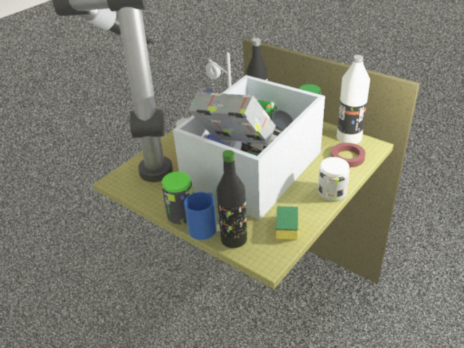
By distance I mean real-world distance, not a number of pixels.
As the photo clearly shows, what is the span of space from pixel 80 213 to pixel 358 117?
1771mm

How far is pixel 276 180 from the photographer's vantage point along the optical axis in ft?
4.869

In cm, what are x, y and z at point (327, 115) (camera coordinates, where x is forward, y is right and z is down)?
(199.6, 38.3, -23.5)

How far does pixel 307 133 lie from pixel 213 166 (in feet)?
1.076

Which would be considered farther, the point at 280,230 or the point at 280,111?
the point at 280,111

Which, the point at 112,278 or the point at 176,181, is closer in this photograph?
the point at 176,181

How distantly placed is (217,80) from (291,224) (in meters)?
2.784

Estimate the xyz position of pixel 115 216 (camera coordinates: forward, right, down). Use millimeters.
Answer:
(2794, -655, 239)

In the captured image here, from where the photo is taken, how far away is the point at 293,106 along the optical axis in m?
1.670

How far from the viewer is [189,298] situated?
7.619 feet

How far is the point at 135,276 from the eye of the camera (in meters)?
2.442

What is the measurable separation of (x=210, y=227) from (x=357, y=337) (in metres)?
1.079

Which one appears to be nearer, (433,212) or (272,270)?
(272,270)

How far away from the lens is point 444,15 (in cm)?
485.6

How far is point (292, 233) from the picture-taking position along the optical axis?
1.390 m

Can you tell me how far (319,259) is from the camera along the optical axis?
8.112 ft

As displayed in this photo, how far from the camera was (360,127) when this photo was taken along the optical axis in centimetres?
172.2
